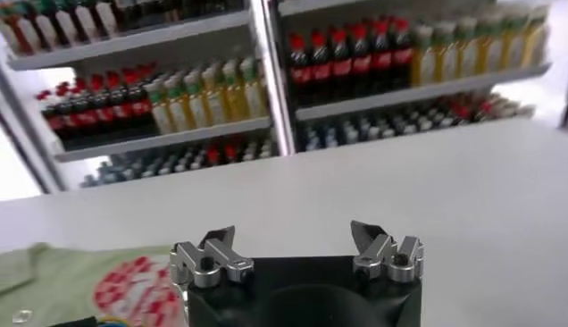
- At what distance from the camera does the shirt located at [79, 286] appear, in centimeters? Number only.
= 35.2
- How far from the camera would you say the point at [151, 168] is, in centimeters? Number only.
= 126.2
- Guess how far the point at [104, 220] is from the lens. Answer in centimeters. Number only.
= 48.5
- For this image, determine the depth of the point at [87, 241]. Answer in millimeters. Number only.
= 438
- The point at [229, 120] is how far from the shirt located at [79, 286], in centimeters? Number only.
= 83.2
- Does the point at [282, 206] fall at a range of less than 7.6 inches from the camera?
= no
